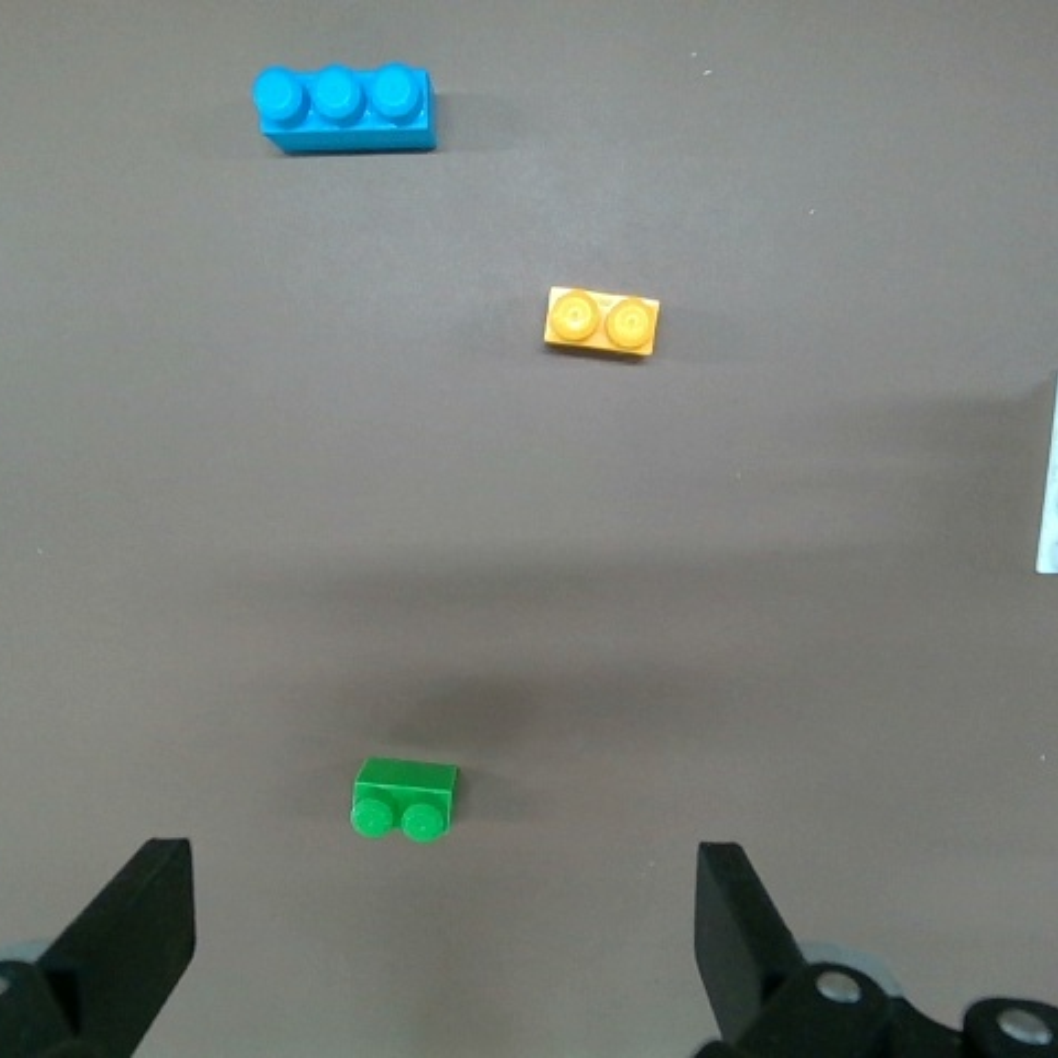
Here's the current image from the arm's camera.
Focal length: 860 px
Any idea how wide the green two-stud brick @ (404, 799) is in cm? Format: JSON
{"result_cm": 6.3}
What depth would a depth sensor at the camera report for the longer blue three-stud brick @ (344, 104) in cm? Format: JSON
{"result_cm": 45.8}
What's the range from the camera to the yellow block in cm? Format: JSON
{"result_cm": 48.1}
